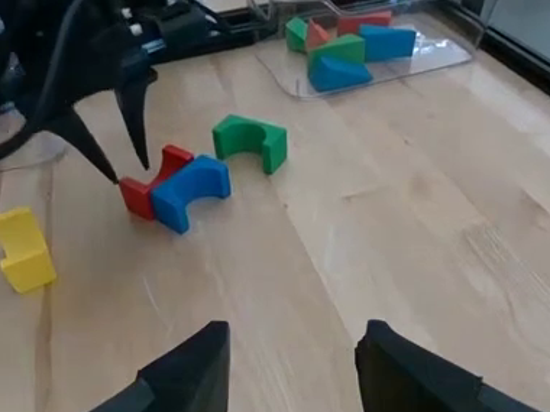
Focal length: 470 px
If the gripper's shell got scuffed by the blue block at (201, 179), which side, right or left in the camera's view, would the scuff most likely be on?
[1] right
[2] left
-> 2
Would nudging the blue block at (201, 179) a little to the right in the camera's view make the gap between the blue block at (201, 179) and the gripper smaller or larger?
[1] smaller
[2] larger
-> 1
